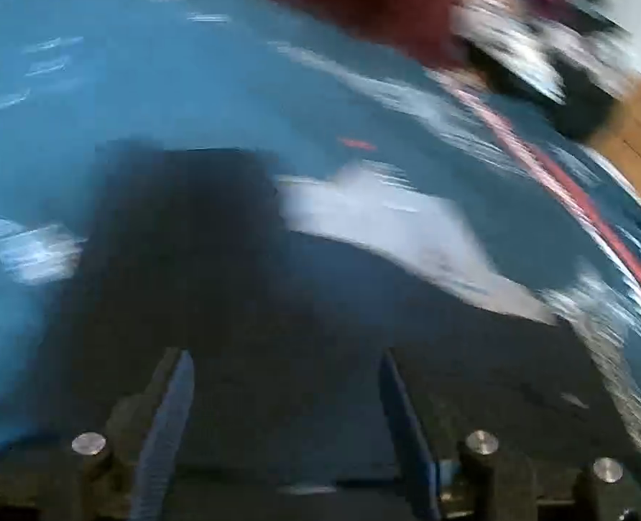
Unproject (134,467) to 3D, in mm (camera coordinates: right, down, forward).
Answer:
(-32, 36, 67)

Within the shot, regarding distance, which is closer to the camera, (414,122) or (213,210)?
(213,210)

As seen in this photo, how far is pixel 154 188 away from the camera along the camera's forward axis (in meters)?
0.254

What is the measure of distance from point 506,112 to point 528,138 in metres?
0.171

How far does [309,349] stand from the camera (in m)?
0.227

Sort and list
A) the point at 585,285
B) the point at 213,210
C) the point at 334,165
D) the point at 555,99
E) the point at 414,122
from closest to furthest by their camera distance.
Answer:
the point at 213,210, the point at 334,165, the point at 585,285, the point at 414,122, the point at 555,99

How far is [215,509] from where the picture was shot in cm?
14.1

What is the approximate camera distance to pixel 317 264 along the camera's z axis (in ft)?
0.934

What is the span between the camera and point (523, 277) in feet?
1.531

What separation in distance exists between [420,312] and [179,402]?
23.3 centimetres

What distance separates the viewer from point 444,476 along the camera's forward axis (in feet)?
0.234

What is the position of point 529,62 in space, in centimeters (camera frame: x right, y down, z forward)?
(77.0, -71.2, 138.6)

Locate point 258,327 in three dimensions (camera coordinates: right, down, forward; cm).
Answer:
(-3.1, 3.3, 22.0)

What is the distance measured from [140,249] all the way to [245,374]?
0.272 feet

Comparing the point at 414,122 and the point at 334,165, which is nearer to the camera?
the point at 334,165

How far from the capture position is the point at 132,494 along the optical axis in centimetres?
6.2

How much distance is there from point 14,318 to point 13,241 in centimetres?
4.6

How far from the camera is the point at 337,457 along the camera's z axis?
7.33 inches

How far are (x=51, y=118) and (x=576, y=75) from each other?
5.514ft

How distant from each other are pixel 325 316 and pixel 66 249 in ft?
0.470

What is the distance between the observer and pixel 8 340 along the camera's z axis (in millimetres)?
140

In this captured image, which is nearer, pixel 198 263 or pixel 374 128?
pixel 198 263

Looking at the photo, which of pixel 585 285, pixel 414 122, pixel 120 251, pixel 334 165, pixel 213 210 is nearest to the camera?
pixel 120 251
